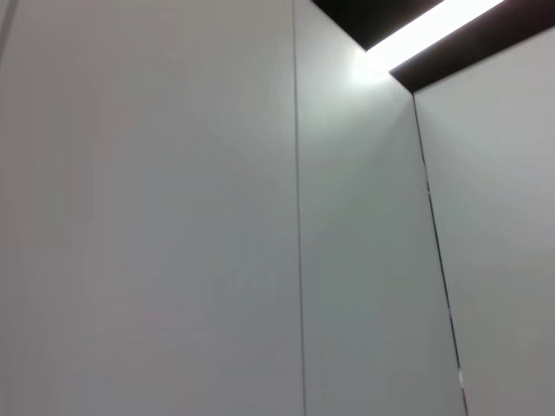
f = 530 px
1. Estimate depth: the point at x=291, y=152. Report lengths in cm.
Somewhere near 75.4 cm.
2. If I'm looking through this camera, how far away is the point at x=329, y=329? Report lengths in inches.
Approximately 27.4 in.
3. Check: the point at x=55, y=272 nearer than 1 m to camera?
Yes.
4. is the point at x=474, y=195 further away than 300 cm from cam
No.
